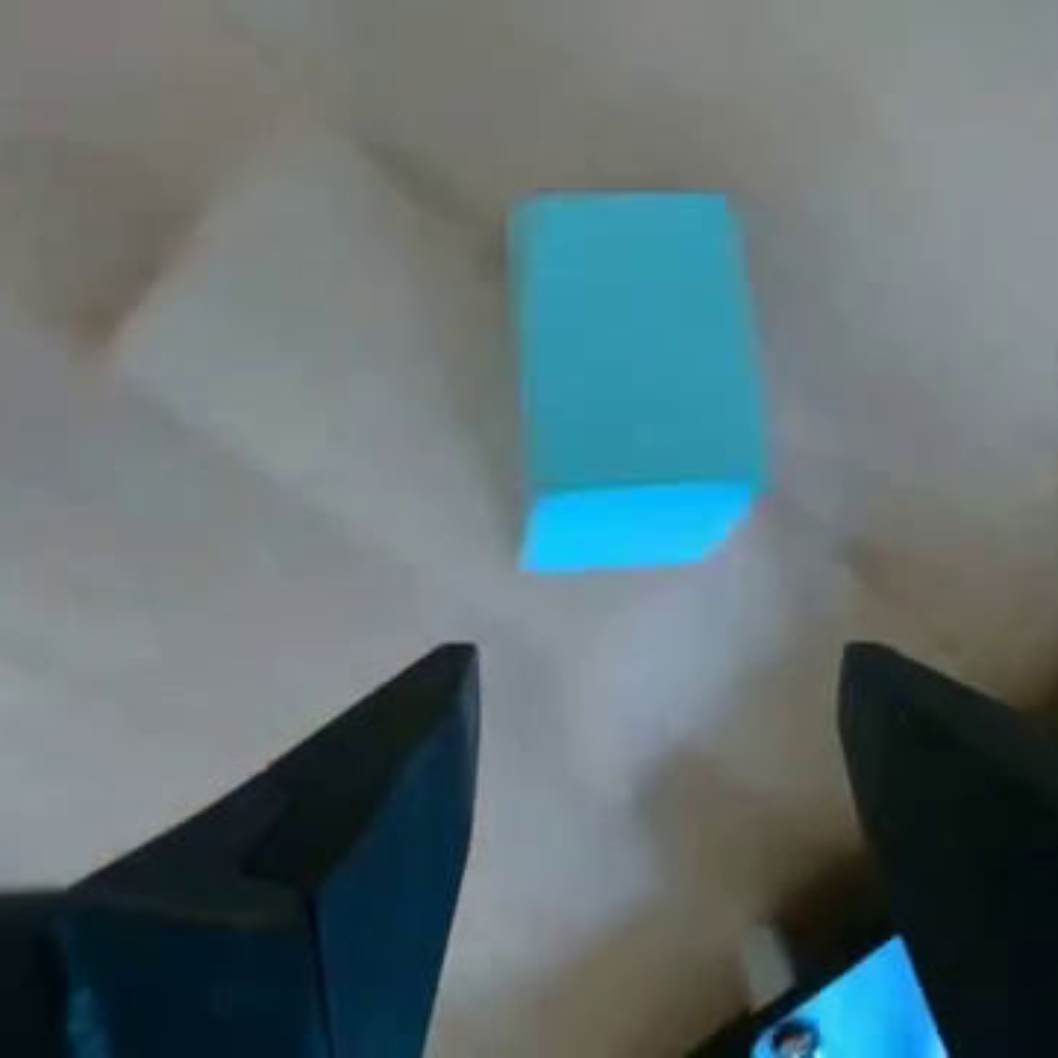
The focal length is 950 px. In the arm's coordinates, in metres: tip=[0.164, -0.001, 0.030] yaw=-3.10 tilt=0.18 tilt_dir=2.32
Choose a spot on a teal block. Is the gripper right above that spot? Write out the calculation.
Teal block: pixel (636, 377)
Going straight down, the gripper lands at: (616, 496)
Error right in the picture ≈ -0.001 m
Error up in the picture ≈ 0.027 m
Picture right, in the arm's axes = (cos(yaw), sin(yaw)) = (cos(-3.10), sin(-3.10)) = (-0.999, -0.042)
Picture up, in the arm's axes = (-sin(yaw), cos(yaw)) = (0.042, -0.999)
Move = error right × picture right + error up × picture up = -0.001 × (-0.999, -0.042) + 0.027 × (0.042, -0.999) = (0.002, -0.027) m
New position = tip + move = (0.164, -0.001) + (0.002, -0.027) = (0.166, -0.028) m
Distance to move = √(0.002² + (-0.027)²) = 0.027 m
Lined up (within 0.02 m)? 0.027 ≥ 0.02, so no
